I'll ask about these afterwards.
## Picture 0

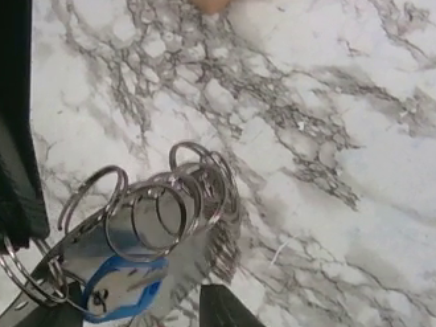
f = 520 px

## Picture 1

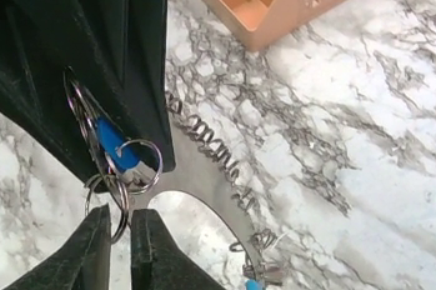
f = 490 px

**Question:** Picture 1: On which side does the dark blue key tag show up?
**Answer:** left

